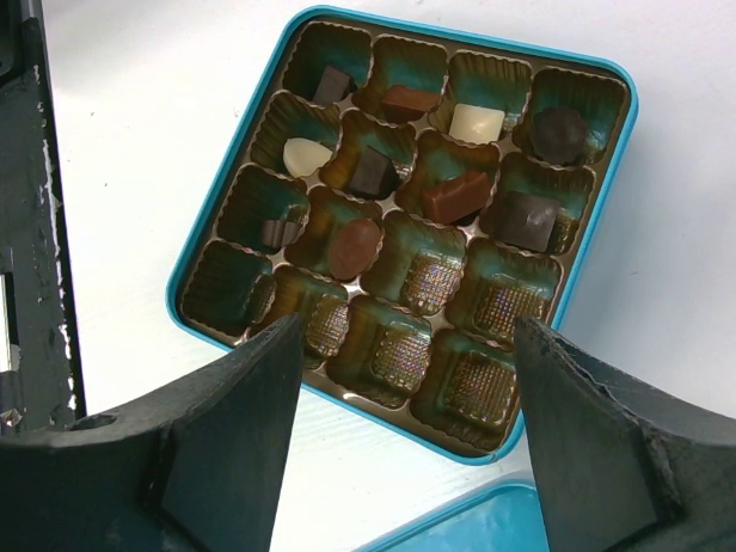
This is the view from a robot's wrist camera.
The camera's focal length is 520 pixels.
<question>Counting everything to the gripper's right as seen by the camera, is the dark square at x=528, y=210 one of the things counted?</question>
<answer>Yes.</answer>
<question>Reading the photo left to right like a line of English text, do you come to the dark square before or after the photo's centre?</question>
<answer>After.</answer>
